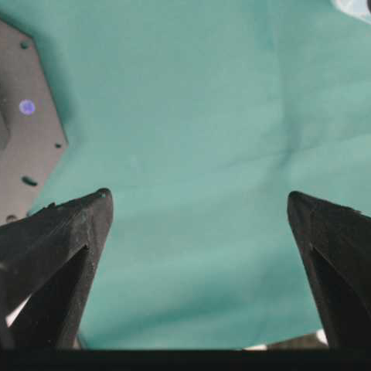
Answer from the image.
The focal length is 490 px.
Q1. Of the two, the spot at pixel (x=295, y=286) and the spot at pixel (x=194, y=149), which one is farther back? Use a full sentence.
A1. Checking the spot at pixel (x=295, y=286) against the spot at pixel (x=194, y=149), the farther from the camera turns out to be the spot at pixel (x=295, y=286).

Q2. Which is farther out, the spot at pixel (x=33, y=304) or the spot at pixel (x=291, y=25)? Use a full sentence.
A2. Out of the spot at pixel (x=33, y=304) and the spot at pixel (x=291, y=25), the one further from the camera is the spot at pixel (x=291, y=25).

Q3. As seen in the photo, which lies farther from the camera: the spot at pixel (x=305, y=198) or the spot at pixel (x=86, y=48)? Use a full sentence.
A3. Comparing the spot at pixel (x=86, y=48) and the spot at pixel (x=305, y=198), the more distant object is the spot at pixel (x=86, y=48).

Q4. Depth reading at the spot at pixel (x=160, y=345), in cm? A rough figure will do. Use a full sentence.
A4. The distance from the camera to the spot at pixel (x=160, y=345) is 52 centimeters.

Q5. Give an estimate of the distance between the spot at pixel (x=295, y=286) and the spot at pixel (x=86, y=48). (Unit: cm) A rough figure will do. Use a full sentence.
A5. The spot at pixel (x=295, y=286) and the spot at pixel (x=86, y=48) sit about 31 centimeters from each other.

